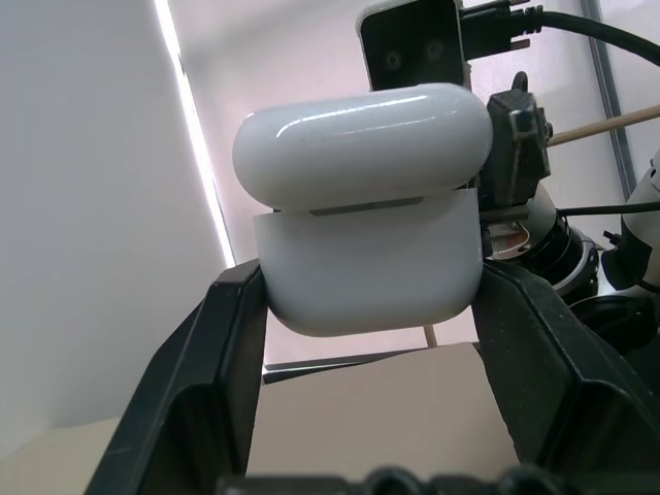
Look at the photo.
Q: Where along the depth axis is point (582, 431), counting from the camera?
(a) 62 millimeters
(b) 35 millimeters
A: (a) 62 millimeters
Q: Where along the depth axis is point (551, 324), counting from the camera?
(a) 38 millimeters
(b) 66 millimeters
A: (b) 66 millimeters
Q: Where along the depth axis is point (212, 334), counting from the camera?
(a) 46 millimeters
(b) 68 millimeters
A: (b) 68 millimeters
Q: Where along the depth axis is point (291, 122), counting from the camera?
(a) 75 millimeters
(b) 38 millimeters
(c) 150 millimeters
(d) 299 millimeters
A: (a) 75 millimeters
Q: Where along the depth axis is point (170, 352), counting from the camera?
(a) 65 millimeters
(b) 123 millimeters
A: (a) 65 millimeters
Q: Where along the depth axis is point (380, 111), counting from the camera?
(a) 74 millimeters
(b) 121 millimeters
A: (a) 74 millimeters
